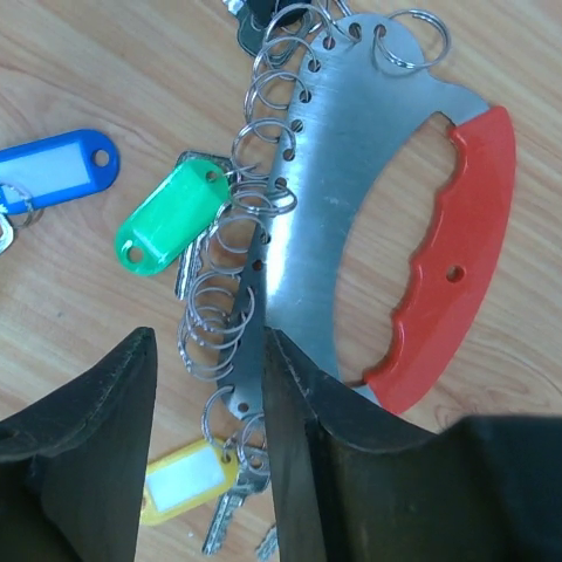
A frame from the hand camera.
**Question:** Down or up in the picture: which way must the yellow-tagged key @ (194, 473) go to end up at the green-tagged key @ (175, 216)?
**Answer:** up

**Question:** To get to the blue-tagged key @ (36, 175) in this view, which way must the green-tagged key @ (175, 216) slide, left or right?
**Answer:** left

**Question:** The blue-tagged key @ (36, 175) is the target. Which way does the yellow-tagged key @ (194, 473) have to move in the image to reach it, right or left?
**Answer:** left

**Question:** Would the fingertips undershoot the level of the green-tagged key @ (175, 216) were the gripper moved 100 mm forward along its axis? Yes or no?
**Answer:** no

